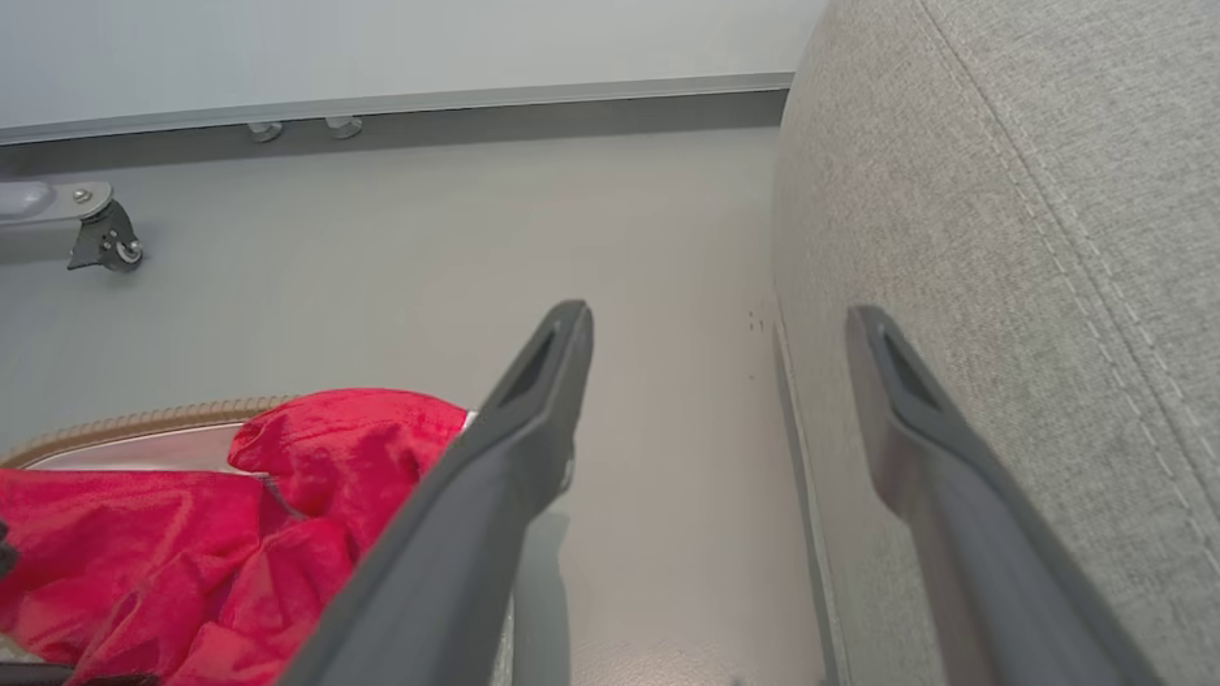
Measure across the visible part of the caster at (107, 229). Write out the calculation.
Physical size ≈ 6.1 cm
Opposite edges: (105, 267), (110, 202)
Size in the image = sqrt((110 - 105)^2 + (267 - 202)^2) = 65 px
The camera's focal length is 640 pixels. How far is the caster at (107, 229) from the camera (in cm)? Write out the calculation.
Distance = focal length * physical size / size in the image = 640 * 6.1 / 65 = 60.1 cm
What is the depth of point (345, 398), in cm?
32.5
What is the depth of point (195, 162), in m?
0.70
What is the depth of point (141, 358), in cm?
54.0
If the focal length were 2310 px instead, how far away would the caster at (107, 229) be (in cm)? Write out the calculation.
Distance = focal length * physical size / size in the image = 2310 * 6.1 / 65 = 216.8 cm
